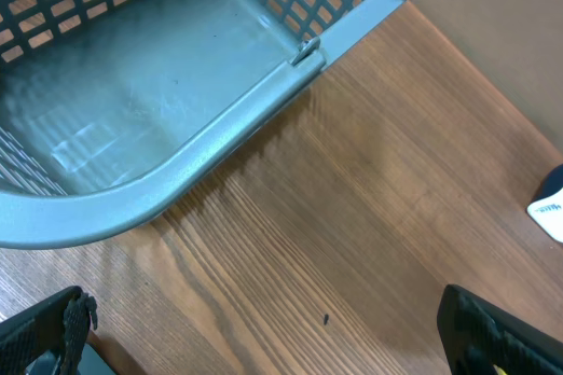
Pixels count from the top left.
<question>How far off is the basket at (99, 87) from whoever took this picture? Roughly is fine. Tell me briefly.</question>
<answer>About 41 centimetres from the camera.</answer>
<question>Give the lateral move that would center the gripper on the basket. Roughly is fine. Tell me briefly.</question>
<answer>Roughly 20 centimetres to the left.</answer>
